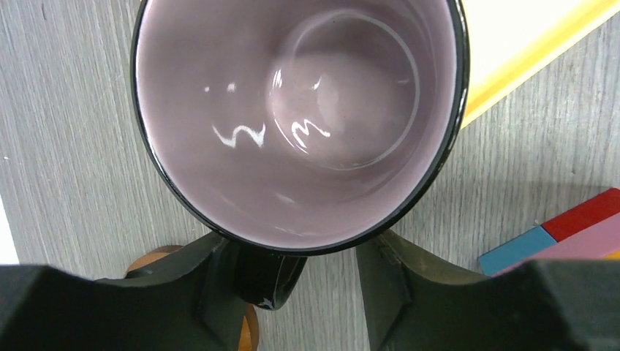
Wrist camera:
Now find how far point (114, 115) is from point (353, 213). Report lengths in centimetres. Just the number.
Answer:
19.1
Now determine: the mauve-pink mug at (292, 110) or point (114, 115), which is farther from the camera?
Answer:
point (114, 115)
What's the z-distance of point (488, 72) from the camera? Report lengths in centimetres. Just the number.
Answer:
13.6
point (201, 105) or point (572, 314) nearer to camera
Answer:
point (572, 314)
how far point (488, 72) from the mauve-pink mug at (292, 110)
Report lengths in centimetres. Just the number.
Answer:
8.8
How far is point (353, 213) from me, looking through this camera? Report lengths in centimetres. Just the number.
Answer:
9.3
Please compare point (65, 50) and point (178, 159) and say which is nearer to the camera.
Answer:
point (178, 159)
